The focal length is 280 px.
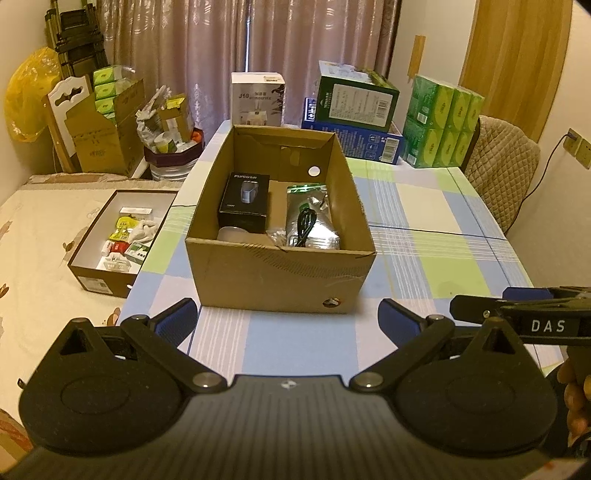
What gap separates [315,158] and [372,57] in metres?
1.210

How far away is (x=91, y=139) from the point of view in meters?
0.937

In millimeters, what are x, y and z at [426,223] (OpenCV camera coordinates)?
(310, -21, 560)

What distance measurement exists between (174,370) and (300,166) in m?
0.557

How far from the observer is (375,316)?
384 mm

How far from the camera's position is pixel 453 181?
717mm

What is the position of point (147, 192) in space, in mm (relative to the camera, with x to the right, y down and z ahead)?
(-462, -136, 822)

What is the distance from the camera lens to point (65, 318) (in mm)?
548

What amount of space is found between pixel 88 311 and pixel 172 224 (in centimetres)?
40.9

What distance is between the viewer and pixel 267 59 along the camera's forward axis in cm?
141.8

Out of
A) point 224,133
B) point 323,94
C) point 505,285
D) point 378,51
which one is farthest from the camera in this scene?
point 378,51

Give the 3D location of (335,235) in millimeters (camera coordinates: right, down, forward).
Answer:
(76, 3, 429)

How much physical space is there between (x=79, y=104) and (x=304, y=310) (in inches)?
53.07

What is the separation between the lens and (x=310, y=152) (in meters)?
0.561

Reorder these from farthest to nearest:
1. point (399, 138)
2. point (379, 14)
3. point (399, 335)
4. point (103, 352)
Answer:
point (379, 14), point (399, 138), point (399, 335), point (103, 352)

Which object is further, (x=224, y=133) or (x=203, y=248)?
(x=224, y=133)

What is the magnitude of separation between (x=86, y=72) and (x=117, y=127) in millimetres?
852

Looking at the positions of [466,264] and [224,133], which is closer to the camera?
[466,264]

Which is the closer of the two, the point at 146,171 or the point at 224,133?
the point at 224,133

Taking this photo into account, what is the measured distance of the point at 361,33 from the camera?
48.26 inches

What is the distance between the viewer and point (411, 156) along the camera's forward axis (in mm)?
735

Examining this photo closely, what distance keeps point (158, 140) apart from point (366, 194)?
94.9 cm

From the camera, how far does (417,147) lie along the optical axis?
2.301 feet
